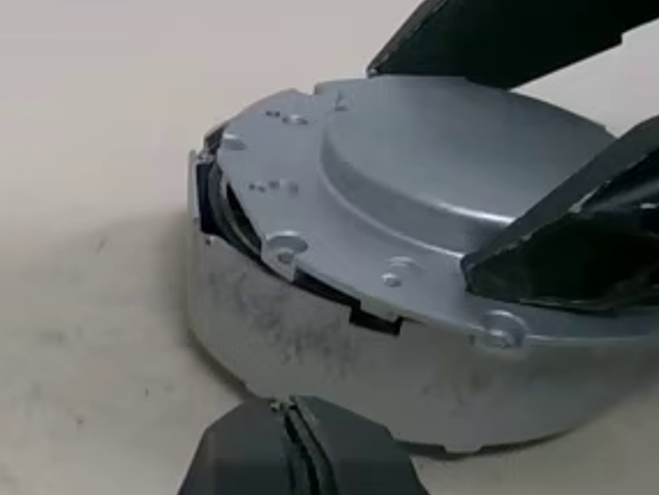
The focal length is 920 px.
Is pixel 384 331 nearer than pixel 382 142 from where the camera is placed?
Yes

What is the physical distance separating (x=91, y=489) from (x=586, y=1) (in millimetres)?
138

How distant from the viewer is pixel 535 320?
0.465 feet

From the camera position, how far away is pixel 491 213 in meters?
0.150

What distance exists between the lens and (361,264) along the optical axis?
14.8cm

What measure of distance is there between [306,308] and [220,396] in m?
0.033

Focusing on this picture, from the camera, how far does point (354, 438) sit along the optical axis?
8.2 cm

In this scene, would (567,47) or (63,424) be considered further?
(567,47)

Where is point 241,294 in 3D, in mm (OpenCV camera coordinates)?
(-15, 8, 158)

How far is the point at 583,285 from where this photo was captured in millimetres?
137

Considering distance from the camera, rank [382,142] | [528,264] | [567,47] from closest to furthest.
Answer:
[528,264], [382,142], [567,47]

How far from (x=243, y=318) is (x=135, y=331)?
3.5 cm

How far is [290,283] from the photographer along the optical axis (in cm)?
14.9

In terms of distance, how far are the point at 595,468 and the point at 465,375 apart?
0.039 meters

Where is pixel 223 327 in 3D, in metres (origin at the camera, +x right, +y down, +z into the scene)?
(-0.019, 0.015, 0.165)

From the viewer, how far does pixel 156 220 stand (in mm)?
224

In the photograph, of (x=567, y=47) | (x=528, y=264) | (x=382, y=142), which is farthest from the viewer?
(x=567, y=47)

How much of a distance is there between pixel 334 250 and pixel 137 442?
1.89 inches

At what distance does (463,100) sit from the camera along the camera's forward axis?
19.0cm

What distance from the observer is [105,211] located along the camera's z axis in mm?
224

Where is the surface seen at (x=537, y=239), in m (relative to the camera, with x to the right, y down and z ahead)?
(0.029, -0.001, 0.135)

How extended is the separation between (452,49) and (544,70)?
2.0cm
